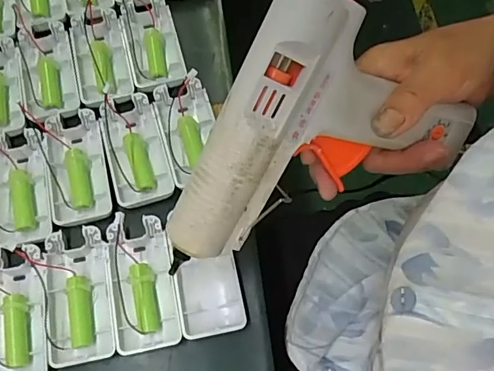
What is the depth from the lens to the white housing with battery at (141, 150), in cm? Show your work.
Edge pixels: (110, 100), (138, 208)
Real span parallel to the image plane: about 9.0 cm
Span in the image = sqrt((138 - 110)^2 + (208 - 100)^2) = 112 px
Focal length: about 460 px
Distance = focal length * real span / span in the image = 460 * 9.0 / 112 = 37.0 cm
